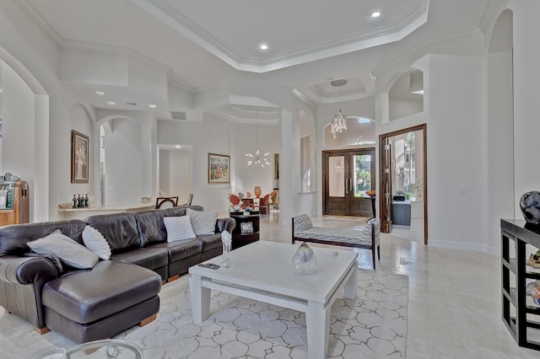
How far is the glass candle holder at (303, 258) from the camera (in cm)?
246.7
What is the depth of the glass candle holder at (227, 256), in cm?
271.3
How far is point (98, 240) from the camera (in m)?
2.97
